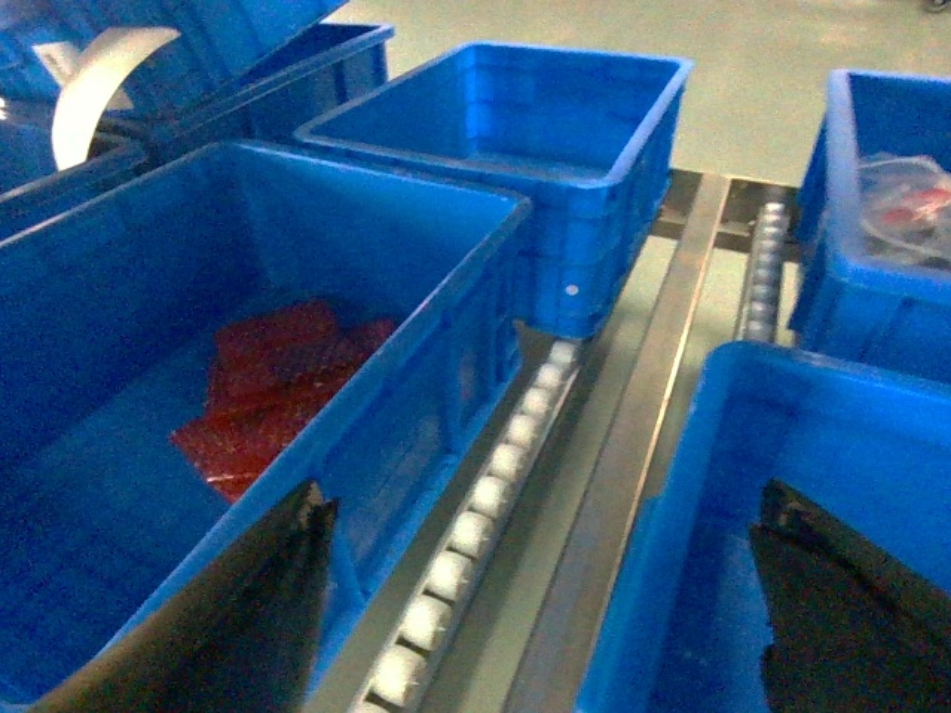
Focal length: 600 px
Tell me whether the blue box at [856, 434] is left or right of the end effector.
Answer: Right.
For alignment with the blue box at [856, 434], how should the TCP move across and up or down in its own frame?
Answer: Right: 19.9 centimetres, down: 13.2 centimetres.
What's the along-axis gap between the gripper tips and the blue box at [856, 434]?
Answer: 19.4 centimetres.
